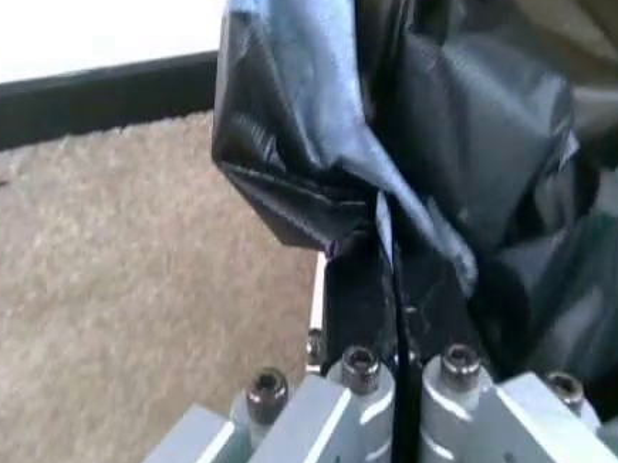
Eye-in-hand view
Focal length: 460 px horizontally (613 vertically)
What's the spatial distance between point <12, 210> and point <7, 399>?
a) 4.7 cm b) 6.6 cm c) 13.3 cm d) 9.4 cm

c

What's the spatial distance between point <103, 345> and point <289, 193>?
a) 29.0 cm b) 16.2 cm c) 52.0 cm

a

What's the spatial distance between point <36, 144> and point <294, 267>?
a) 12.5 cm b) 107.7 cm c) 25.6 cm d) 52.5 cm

c

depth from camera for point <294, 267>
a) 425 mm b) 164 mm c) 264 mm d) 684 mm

a

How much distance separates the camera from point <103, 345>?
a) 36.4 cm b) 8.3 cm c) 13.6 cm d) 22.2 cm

a

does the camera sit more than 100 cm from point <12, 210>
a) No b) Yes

a

